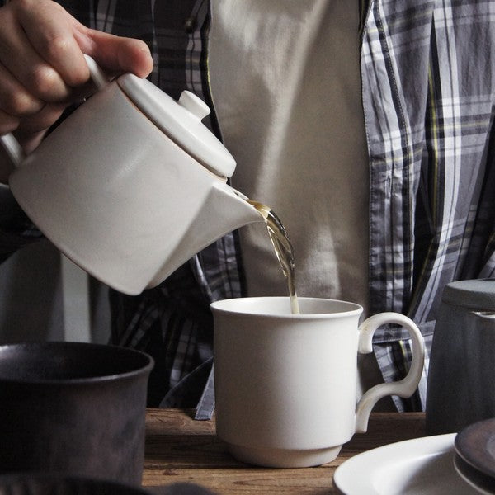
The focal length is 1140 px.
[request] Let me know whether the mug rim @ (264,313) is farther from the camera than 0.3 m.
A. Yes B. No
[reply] A.
